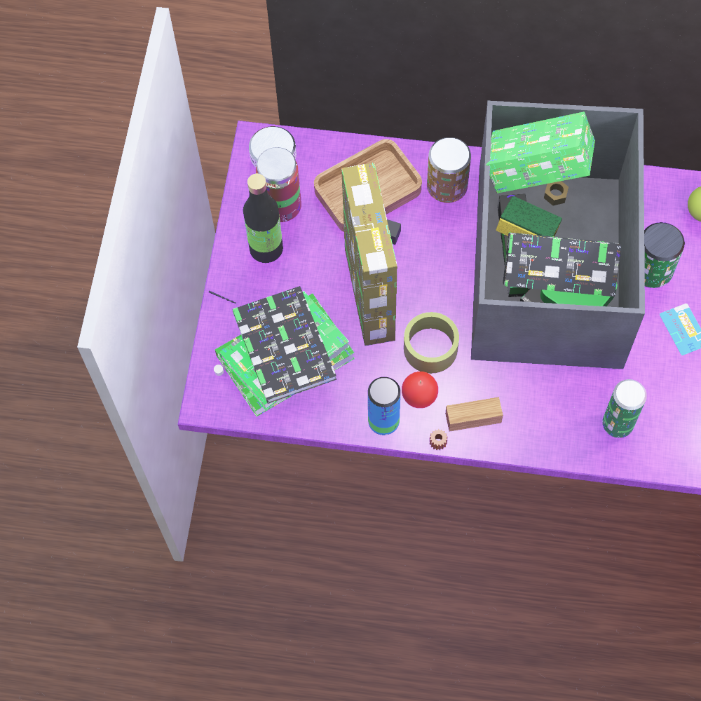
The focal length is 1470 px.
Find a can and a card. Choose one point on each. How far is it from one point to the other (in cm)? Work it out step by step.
Can: at (448, 169), depth ~ 254.6 cm
Card: at (683, 328), depth ~ 253.7 cm
Difference in the image plane ~ 48.7 cm
Depth difference = 254.6 - 253.7 = 0.9 cm
Total distance = sqrt(difference in the image plane**2 + depth difference**2) = sqrt(48.7**2 + 0.9**2) = 48.7 cm
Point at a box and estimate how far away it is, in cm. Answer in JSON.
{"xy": [369, 254], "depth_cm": 229.0}
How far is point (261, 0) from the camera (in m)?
3.877
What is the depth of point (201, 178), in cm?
293.4
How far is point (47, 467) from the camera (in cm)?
335.5
